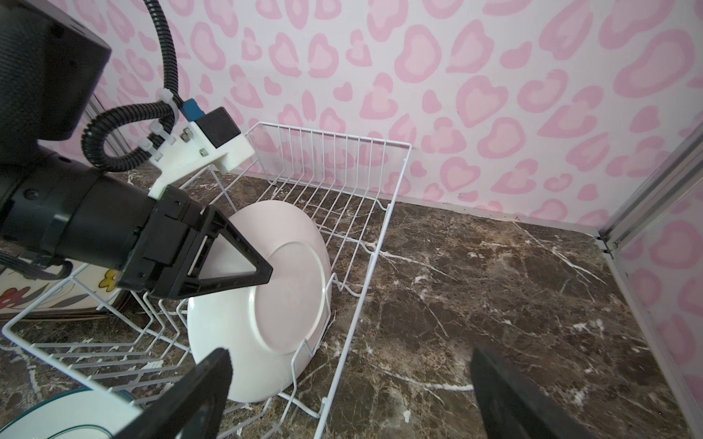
Which way should I jog the tool to line it up with the round white plate at (81, 415), left or right?
left

depth from camera for the round white plate at (81, 415)
Use m.
0.273 m

In this wrist-cam shot, should you move up or down to point straight at the round white plate at (81, 415)?
down

